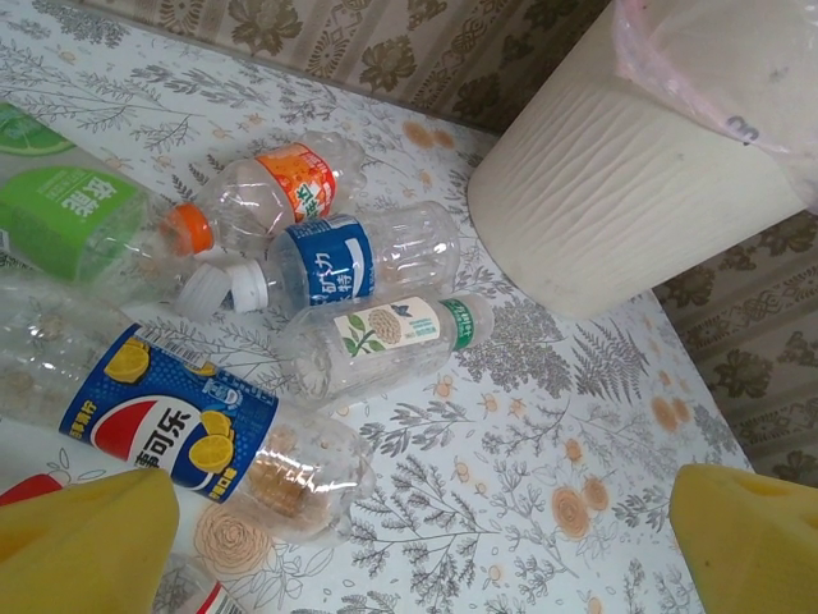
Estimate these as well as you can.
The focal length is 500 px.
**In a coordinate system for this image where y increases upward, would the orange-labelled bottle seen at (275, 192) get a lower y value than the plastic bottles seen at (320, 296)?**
no

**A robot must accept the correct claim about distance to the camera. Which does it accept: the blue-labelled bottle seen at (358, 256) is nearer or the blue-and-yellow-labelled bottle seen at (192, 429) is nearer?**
the blue-and-yellow-labelled bottle is nearer

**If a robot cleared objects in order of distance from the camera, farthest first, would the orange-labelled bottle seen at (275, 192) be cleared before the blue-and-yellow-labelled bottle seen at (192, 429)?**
yes

